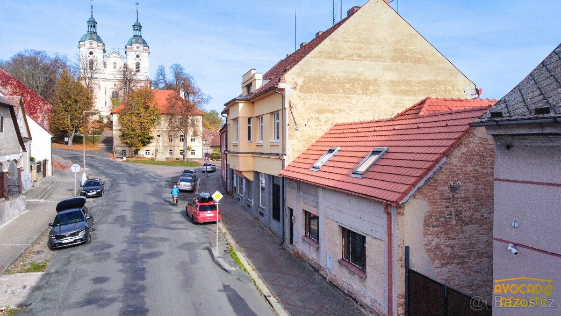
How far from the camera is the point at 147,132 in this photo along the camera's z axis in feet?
212

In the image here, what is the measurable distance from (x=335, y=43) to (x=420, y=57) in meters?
4.39

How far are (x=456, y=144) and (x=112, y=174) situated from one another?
42550 mm

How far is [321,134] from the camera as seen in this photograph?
1917 centimetres

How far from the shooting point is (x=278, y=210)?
20375mm

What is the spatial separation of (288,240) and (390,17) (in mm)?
11354

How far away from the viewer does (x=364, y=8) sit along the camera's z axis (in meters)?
19.3

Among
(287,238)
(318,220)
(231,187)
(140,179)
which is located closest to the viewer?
(318,220)

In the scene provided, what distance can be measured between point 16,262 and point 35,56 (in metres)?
67.0

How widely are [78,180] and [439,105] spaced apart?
120 feet

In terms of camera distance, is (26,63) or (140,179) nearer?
(140,179)

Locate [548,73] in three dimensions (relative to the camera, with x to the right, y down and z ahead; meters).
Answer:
(4.45, -1.40, 6.99)

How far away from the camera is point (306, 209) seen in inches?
639

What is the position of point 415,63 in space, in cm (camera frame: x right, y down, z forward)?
(648, -450, 2017)

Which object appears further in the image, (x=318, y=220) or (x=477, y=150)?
(x=318, y=220)

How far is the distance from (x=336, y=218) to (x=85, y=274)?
9.00 metres

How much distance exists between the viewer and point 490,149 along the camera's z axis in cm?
1094

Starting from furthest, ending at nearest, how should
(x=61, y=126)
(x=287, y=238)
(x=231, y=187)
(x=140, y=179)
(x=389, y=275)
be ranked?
(x=61, y=126) → (x=140, y=179) → (x=231, y=187) → (x=287, y=238) → (x=389, y=275)

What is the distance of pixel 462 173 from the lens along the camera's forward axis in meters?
10.7

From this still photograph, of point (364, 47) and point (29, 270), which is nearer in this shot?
point (29, 270)

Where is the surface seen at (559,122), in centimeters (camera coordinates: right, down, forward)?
(393, -49, 593)

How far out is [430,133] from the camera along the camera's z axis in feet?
39.0

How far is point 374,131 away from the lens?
49.5 ft
